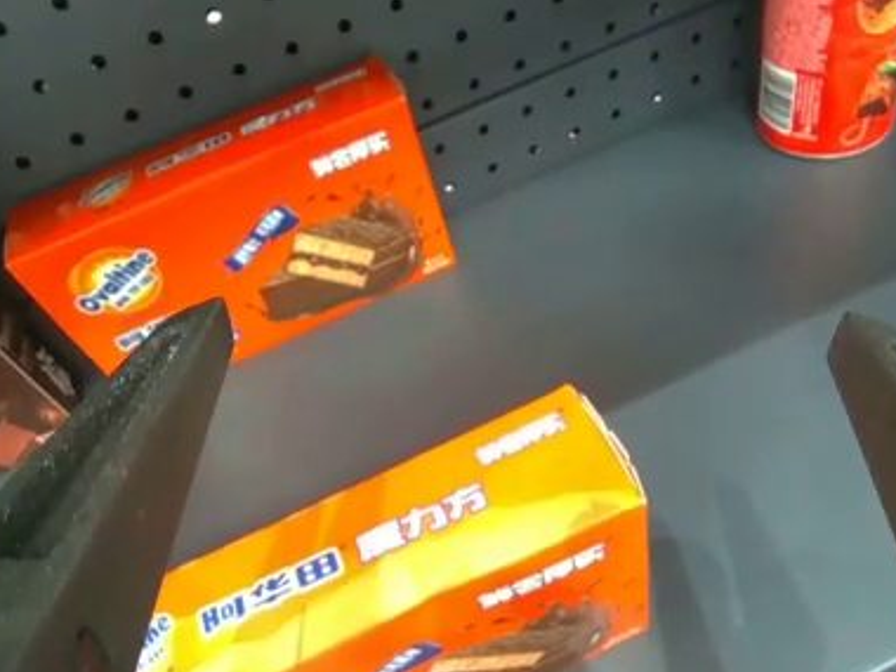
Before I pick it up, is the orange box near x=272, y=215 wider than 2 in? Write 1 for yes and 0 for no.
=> 1
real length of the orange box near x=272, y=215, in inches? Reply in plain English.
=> close to 6.9 in
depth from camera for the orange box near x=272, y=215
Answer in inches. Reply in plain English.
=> Roughly 13.3 in.
